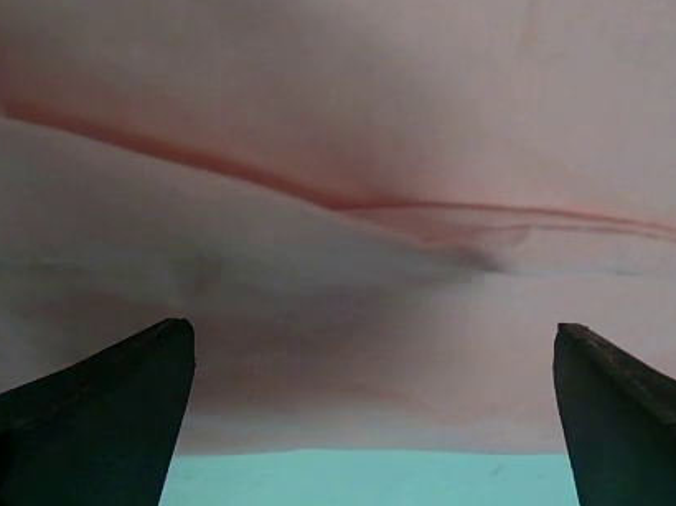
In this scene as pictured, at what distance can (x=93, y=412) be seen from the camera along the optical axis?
106 mm

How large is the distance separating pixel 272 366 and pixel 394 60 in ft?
0.30

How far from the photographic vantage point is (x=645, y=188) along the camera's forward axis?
0.18 m

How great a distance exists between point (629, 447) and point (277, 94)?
97 millimetres

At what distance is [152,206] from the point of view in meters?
0.15

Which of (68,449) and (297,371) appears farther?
(297,371)

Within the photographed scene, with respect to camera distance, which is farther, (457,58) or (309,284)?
(309,284)

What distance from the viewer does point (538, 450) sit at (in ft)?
0.82

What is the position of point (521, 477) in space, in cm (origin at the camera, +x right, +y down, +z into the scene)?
(7.6, 9.2, 25.9)

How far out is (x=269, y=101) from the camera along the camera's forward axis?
141mm

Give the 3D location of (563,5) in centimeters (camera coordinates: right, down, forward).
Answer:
(5.2, -5.7, 14.5)

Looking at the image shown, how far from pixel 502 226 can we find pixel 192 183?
84mm

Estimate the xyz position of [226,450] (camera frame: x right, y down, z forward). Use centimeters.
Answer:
(-3.4, 6.1, 20.2)

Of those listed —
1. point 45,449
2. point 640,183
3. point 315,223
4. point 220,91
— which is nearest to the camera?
point 45,449

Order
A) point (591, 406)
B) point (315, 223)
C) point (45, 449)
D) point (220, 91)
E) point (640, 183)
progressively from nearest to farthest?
point (45, 449)
point (591, 406)
point (220, 91)
point (315, 223)
point (640, 183)

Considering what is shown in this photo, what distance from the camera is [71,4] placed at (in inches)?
4.78

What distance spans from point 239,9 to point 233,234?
0.171 feet

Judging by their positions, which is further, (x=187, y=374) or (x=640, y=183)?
(x=640, y=183)

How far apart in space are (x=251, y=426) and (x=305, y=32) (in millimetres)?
118

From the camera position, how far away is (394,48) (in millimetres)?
141

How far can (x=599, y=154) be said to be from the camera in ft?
0.57

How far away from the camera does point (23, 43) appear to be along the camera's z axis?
0.405ft
